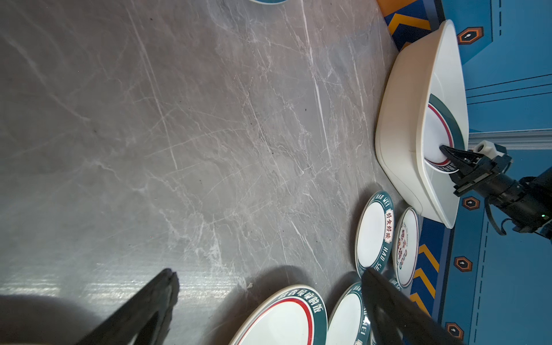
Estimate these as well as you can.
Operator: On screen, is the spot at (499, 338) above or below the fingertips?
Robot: Below
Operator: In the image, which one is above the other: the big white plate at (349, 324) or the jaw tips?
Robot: The jaw tips
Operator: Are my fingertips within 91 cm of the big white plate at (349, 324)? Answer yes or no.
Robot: Yes
